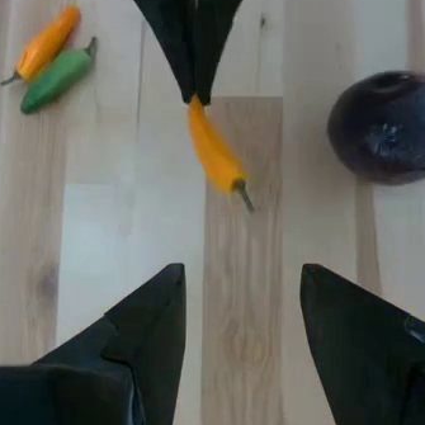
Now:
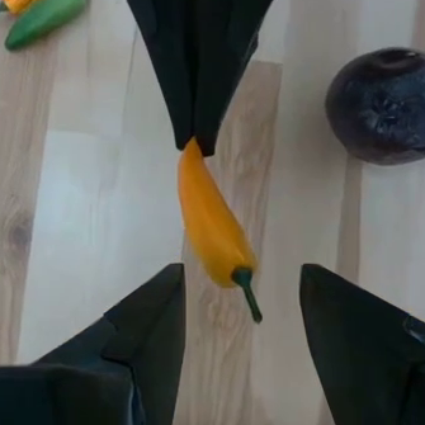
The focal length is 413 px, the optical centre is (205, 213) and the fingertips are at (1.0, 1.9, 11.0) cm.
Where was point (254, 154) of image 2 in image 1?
[263, 187]
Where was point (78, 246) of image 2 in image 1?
[100, 290]
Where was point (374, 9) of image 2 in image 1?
[367, 36]
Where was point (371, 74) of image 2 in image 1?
[367, 99]
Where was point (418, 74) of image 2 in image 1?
[413, 96]
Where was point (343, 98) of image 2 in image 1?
[344, 125]
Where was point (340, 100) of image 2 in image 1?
[342, 127]
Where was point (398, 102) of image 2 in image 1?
[397, 125]
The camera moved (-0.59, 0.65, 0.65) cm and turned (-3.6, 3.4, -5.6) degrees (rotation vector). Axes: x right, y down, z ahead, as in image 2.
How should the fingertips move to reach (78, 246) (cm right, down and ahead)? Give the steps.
In image 1: (100, 290)
Lens distortion: small
Corrected for the turn = (100, 290) rotated by (3.6, -3.4, 5.6) degrees = (69, 253)
Shift in x = 69 − 78 = -9 px, too small to triangulate
Depth ≈ 23.7 cm
Right of the camera = (x − centre x) × depth ÷ focal length = (78 − 205) × 23.7 ÷ 413 = -7.3 cm
Down from the camera = (y − centre y) × depth ÷ focal length = (246 − 213) × 23.7 ÷ 413 = 1.9 cm
Offset = (right, down, depth) − fingertips = (-7.3, 1.9, 23.7) − (1.0, 1.9, 11.0) = (-8.3, 0.0, 12.7) cm
Between the fingers? no
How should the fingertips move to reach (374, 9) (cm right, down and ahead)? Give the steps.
In image 1: (367, 36)
Lens distortion: small
Corrected for the turn = (367, 36) rotated by (3.6, -3.4, 5.6) degrees = (361, 25)
Shift in y = 25 − 9 = 16 px
Pixels from centre = 25 − 213 = -188 px
Depth = (focal length × move down − pixels from centre × move ahead) ÷ shift = (413 × 0.65 − (-188) × 0.65) ÷ 16 = (268.45 − (-122.2)) ÷ 16 = 390.65 ÷ 16 = 24.4 cm
Right of the camera ≈ 10.1 cm
Down from the camera ≈ -12.2 cm
Offset = (right, down, depth) − fingertips = (10.1, -12.2, 24.4) − (1.0, 1.9, 11.0) = (9.1, -14.1, 13.4) cm
Between the fingers? no
